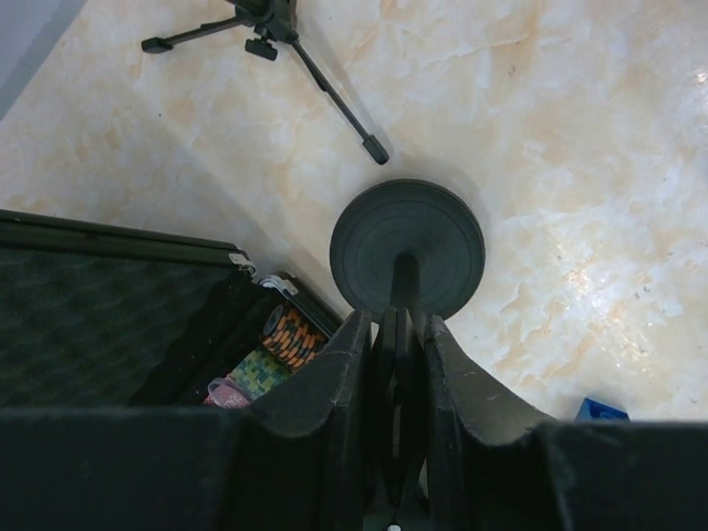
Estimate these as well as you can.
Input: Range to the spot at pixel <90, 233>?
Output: Close to 27.8 cm.
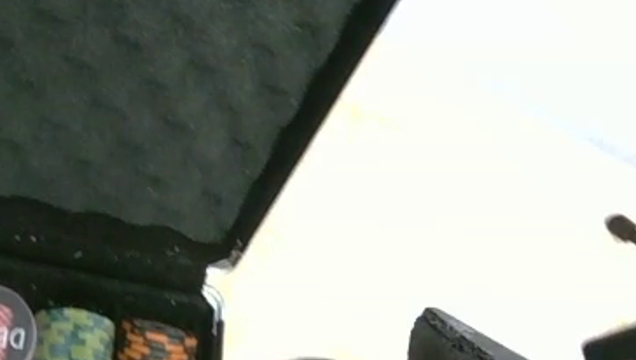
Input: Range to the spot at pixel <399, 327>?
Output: Close to 49.1 cm.
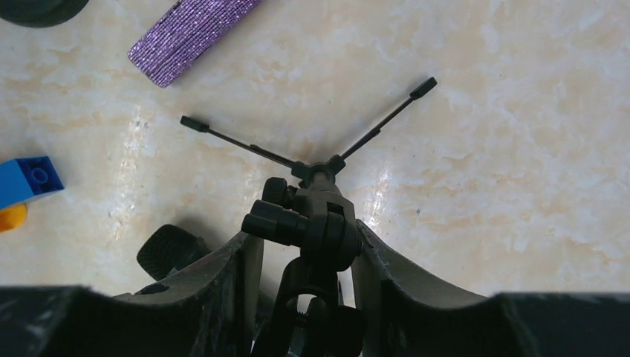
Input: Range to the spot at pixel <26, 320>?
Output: Close to 3.1 cm.
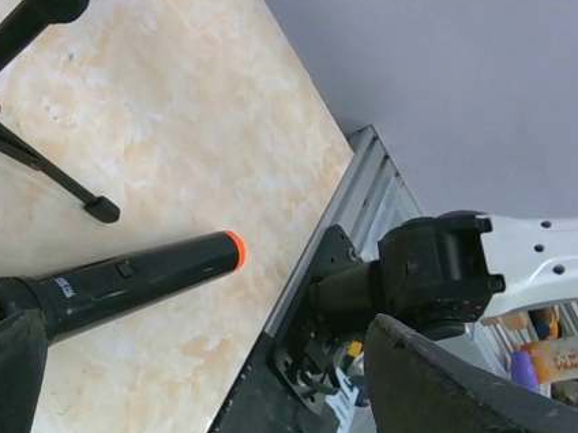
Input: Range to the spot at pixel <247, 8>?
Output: Close to 61.9 cm.
